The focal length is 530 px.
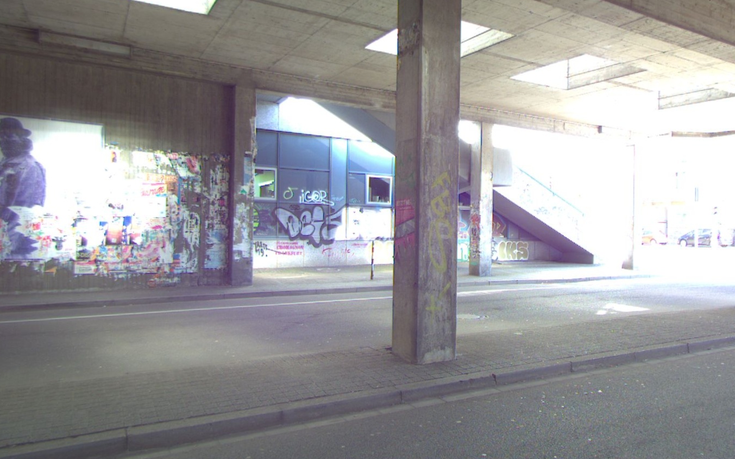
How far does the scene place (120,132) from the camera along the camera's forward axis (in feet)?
38.5

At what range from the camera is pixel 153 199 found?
473 inches

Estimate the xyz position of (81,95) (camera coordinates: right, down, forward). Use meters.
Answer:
(-5.73, -2.61, 11.38)

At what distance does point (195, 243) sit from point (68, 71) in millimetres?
4134

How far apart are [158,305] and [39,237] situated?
3219 mm

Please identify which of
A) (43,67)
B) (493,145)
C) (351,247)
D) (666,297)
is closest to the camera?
(666,297)

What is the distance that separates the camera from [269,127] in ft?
54.6

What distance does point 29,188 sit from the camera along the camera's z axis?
1106 cm

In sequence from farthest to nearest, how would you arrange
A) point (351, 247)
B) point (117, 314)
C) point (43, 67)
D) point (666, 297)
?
point (351, 247) → point (43, 67) → point (666, 297) → point (117, 314)

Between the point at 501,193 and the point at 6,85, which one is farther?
the point at 501,193

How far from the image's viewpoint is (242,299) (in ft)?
34.9

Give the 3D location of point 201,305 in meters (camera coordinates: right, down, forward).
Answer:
(-2.90, 1.28, 9.81)

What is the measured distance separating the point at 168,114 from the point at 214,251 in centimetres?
306

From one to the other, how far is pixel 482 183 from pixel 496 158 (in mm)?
1416

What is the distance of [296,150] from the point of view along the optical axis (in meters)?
17.0

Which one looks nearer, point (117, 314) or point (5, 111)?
point (117, 314)

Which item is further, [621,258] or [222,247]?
[621,258]

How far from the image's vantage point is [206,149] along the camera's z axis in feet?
40.8

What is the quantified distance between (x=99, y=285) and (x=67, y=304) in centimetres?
137

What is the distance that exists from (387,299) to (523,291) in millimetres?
6992

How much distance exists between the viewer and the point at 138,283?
39.1ft

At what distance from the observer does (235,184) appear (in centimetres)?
1254

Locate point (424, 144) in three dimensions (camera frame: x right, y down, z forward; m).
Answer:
(0.56, -0.80, 5.20)
